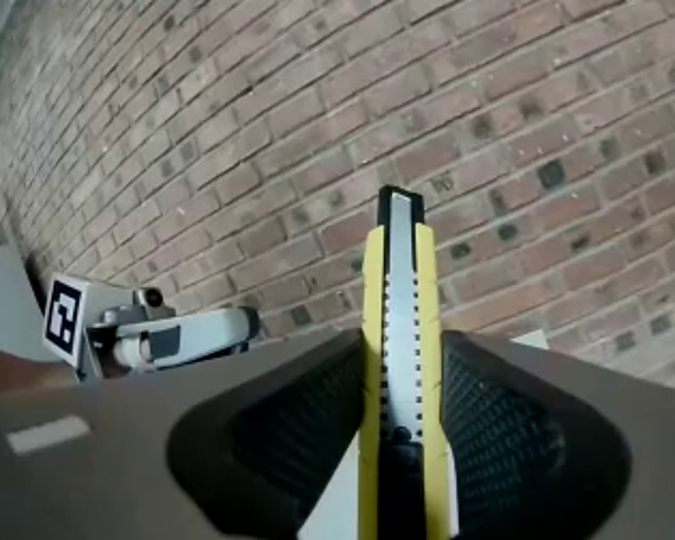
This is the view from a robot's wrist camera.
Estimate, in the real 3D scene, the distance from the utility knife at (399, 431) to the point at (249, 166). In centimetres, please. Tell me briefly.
59.2 centimeters or so.
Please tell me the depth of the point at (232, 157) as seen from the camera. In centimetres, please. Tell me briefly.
I'd say 62.1 centimeters.
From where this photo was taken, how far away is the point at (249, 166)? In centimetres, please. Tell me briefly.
Estimated at 61.2 centimeters.
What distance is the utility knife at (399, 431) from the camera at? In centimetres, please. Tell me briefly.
Roughly 11.2 centimeters from the viewpoint.
